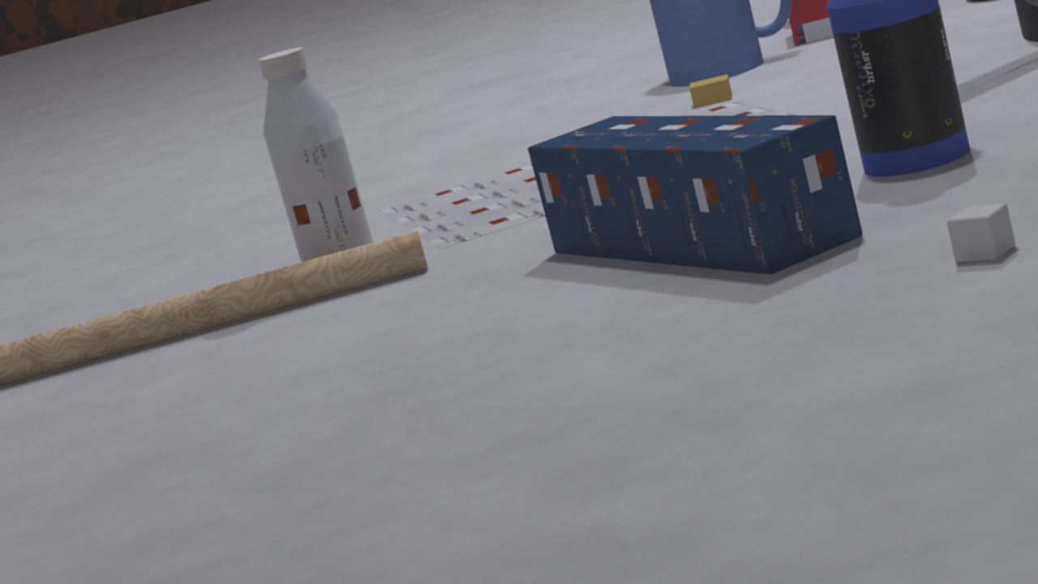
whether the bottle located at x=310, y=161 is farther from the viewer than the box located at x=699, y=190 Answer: Yes.
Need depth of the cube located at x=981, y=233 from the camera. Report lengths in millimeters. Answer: 1053 millimetres.
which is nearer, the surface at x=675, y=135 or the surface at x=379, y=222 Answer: The surface at x=675, y=135.
